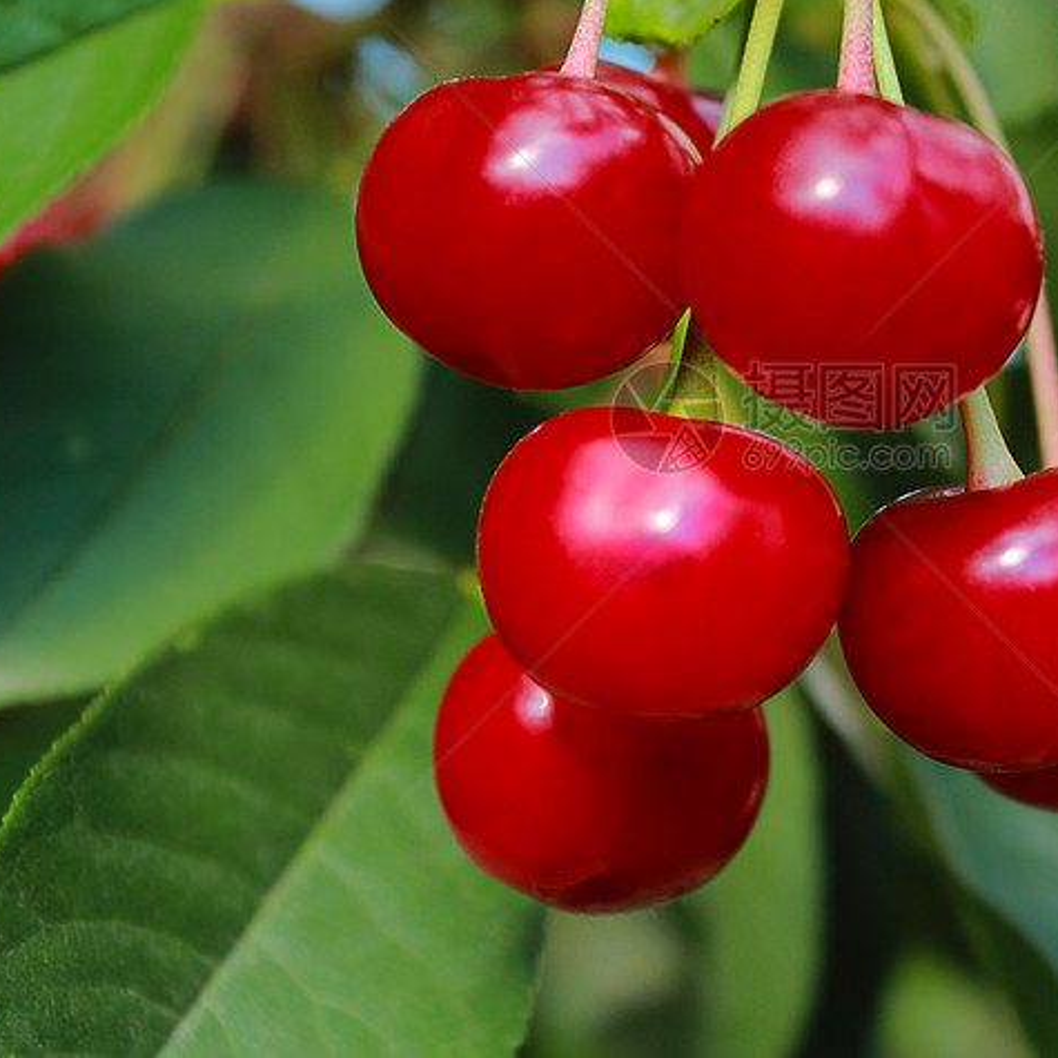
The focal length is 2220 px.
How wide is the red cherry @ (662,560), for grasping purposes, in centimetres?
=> Around 2.0cm, I'd say.
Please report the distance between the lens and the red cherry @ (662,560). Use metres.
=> The depth is 0.121m.
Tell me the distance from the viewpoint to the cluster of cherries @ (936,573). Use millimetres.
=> It's 131mm away.
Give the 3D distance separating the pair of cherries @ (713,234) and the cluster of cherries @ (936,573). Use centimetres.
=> Roughly 2.6cm in a straight line.
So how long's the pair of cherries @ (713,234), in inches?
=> Around 1.5in, longest side.
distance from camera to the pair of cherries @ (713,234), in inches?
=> Roughly 4.7in from the viewpoint.
